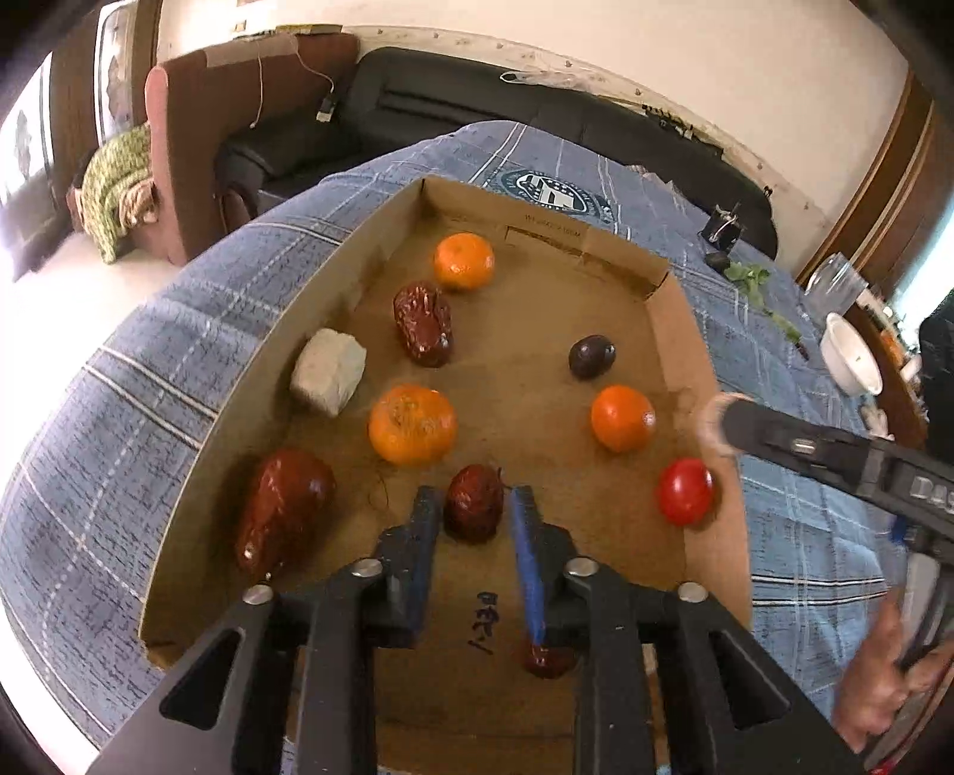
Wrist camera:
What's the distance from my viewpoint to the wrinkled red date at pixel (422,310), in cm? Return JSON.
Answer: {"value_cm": 16.1}
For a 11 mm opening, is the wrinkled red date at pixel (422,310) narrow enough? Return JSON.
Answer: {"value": false}
